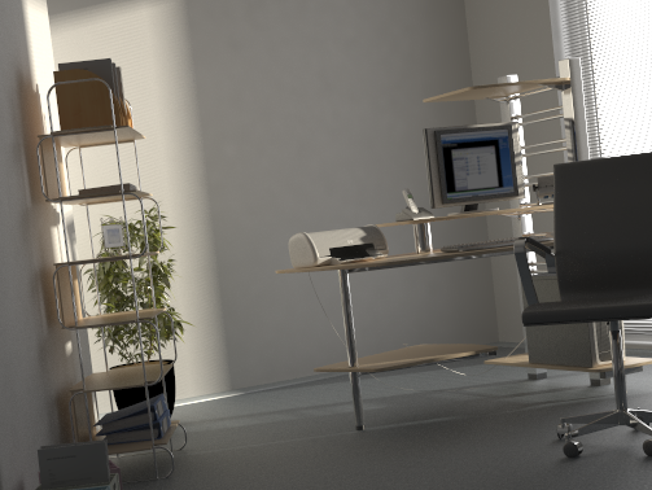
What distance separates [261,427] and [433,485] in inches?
66.6

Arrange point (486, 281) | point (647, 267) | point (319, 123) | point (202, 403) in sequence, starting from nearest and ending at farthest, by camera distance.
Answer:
1. point (647, 267)
2. point (202, 403)
3. point (319, 123)
4. point (486, 281)

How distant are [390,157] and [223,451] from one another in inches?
113

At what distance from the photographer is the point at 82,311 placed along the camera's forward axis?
5.31m

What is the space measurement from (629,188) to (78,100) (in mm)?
2167

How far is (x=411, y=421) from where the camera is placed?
509cm

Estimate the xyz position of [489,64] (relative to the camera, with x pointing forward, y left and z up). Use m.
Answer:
(7.37, -1.03, 1.14)

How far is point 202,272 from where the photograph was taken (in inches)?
258

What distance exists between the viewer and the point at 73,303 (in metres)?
4.42

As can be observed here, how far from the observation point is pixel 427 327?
7289 millimetres

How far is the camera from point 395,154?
7.23 meters

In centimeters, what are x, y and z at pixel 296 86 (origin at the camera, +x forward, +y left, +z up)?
(690, 18, 94)

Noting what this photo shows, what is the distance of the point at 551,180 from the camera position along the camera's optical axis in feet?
18.2

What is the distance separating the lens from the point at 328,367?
511cm

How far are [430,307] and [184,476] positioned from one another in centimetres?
316

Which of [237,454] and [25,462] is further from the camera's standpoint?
[237,454]

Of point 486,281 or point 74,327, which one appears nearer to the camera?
point 74,327

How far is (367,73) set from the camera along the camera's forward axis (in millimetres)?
7152

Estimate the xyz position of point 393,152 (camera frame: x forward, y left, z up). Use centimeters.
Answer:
(722, -42, 58)

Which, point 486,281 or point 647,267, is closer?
point 647,267

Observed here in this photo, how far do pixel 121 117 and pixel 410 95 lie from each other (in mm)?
2973

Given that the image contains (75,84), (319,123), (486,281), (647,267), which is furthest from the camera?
(486,281)

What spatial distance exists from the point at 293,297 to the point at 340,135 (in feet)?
3.40
